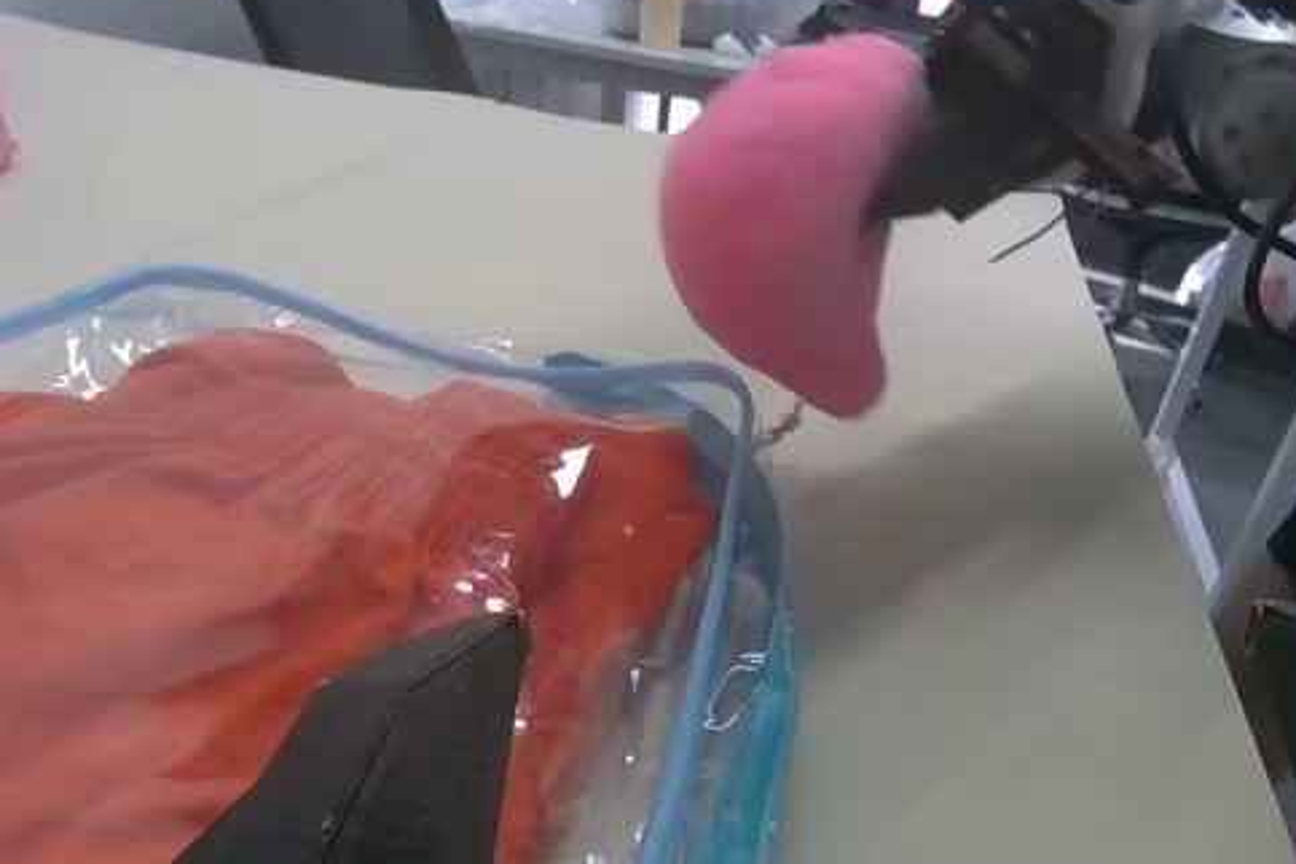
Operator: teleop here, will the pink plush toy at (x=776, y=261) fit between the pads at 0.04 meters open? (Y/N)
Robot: N
